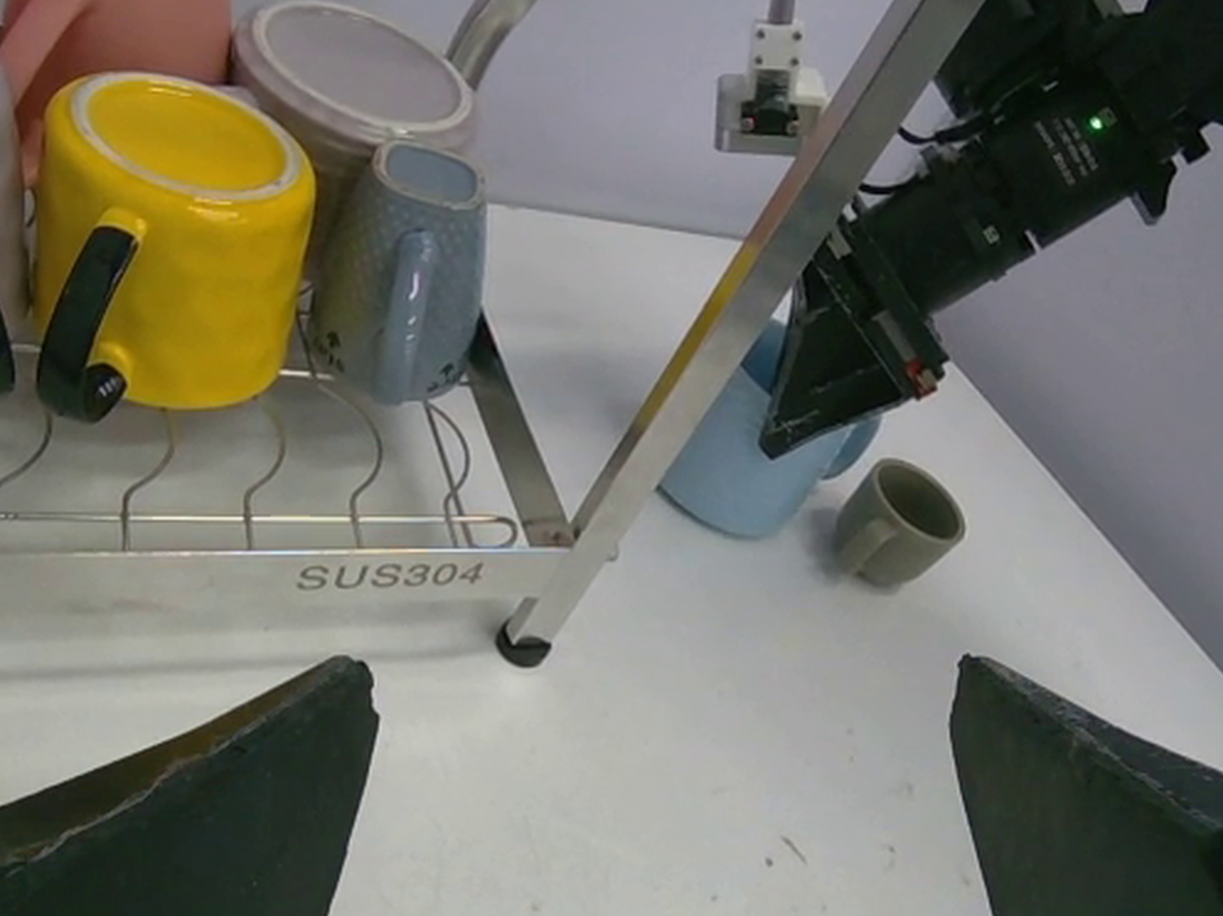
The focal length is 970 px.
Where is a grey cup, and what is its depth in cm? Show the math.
Pixel: (901, 523)
Edge pixels: (856, 491), (931, 566)
Apparent span = sqrt((931 - 856)^2 + (566 - 491)^2) = 106 px
Real span: about 6.0 cm
Depth = focal length * real span / apparent span = 970 * 6.0 / 106 = 54.9 cm
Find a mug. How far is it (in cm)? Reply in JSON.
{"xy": [175, 210], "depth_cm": 29.9}
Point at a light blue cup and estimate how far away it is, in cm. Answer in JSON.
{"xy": [727, 486], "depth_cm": 51.7}
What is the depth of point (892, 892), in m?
0.429
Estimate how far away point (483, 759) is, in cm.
37.4
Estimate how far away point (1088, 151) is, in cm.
37.2
